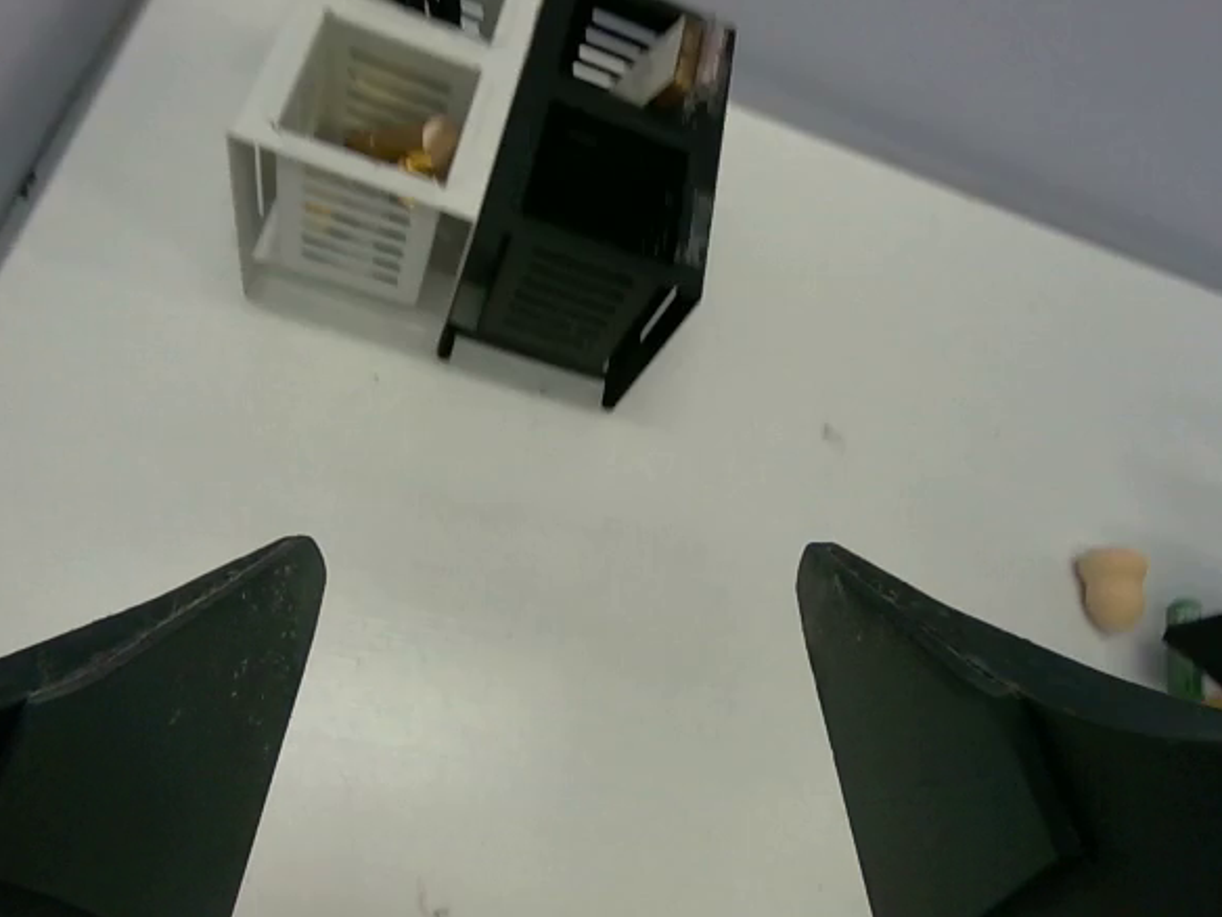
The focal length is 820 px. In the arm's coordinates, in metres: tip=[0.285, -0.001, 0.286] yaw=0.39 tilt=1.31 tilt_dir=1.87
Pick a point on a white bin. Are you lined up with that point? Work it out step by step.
White bin: pixel (358, 197)
Going straight down, the gripper lands at: (404, 715)
Offset right in the picture ~ -0.050 m
Offset up in the picture ~ 0.203 m
Picture right, in the arm's axes = (cos(yaw), sin(yaw)) = (cos(0.39), sin(0.39)) = (0.925, 0.380)
Picture up, in the arm's axes = (-sin(yaw), cos(yaw)) = (-0.380, 0.925)
Move = offset right * picture right + offset up * picture up = -0.050 * (0.925, 0.380) + 0.203 * (-0.380, 0.925) = (-0.123, 0.169) m
Target = tip + move = (0.285, -0.001) + (-0.123, 0.169) = (0.162, 0.168) m
Length of the move = sqrt((-0.123)**2 + 0.169**2) = 0.209 m
Lined up (within 0.02 m)? 0.209 >= 0.02, so no
